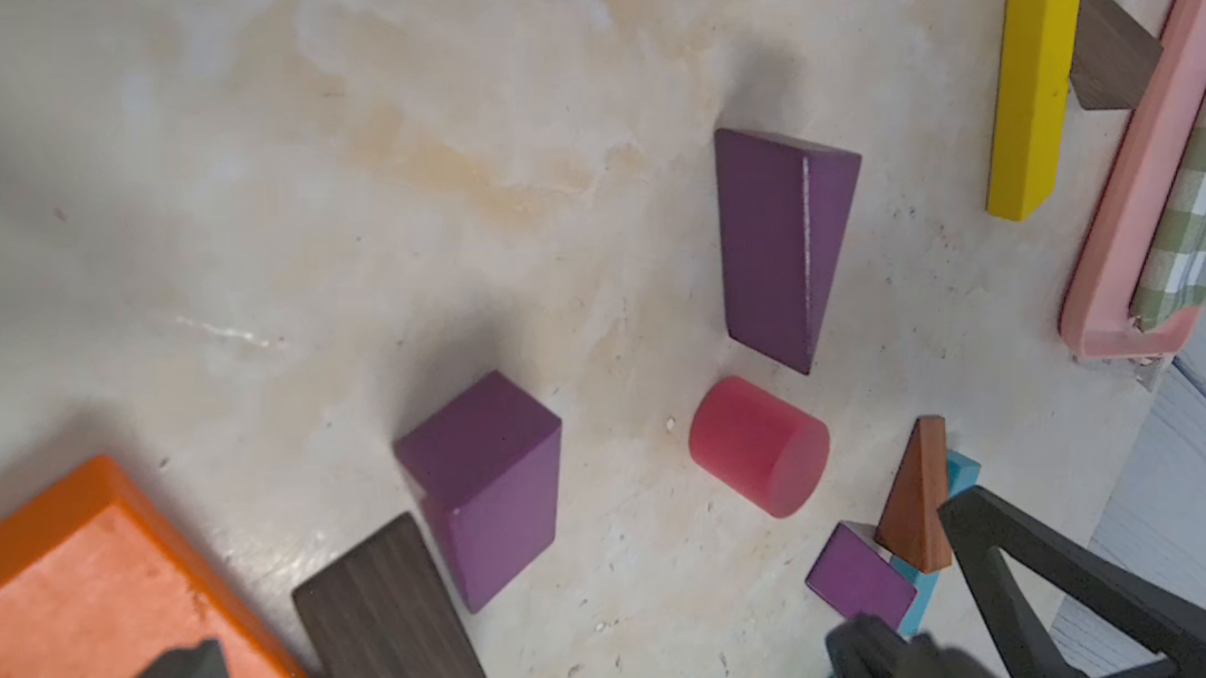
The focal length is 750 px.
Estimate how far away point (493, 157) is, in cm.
15.9
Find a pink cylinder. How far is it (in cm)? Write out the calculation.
Position in the image: (756, 442)
Opposite edges: (699, 409), (818, 481)
Size in pixels = sqrt((818 - 699)**2 + (481 - 409)**2) = 139 px
Actual size ~ 3.9 cm
Distance from the camera = focal length * actual size / size in pixels = 750 * 3.9 / 139 = 21.0 cm
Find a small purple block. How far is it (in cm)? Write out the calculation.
Position in the image: (482, 451)
Opposite edges: (432, 530), (559, 436)
Size in pixels = sqrt((559 - 432)**2 + (530 - 436)**2) = 158 px
Actual size ~ 3.1 cm
Distance from the camera = focal length * actual size / size in pixels = 750 * 3.1 / 158 = 14.7 cm
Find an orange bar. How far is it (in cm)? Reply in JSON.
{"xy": [80, 590], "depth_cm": 11.8}
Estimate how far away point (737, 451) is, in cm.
21.8
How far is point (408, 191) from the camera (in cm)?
14.8
